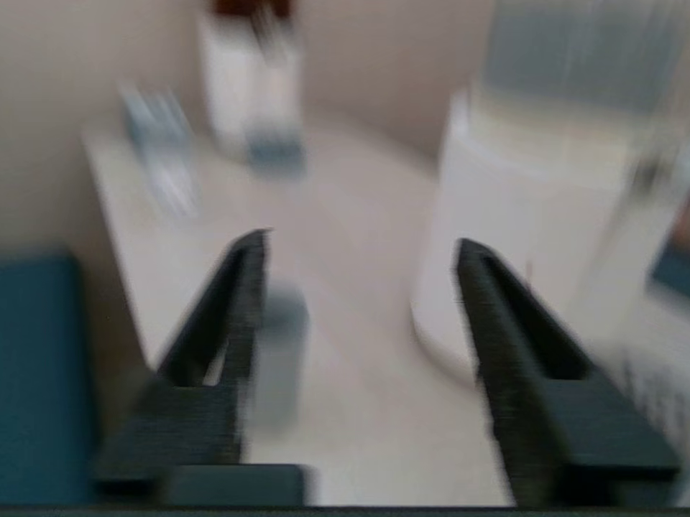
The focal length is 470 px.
Where along the depth axis is the cup @ (281, 345), counting from the camera (cm)?
Roughly 38.8 cm
what is distance of the point at (566, 156) to the camera
Give it in cm.
Roughly 37.3 cm
Can you tell how far the point at (50, 204) is from the camera (cm)?
Roughly 115.4 cm
Say which is nearer to the lens: the point at (407, 117) or the point at (412, 390).
The point at (412, 390)
please estimate depth for the point at (399, 307)
Give it in cm.
Roughly 62.7 cm
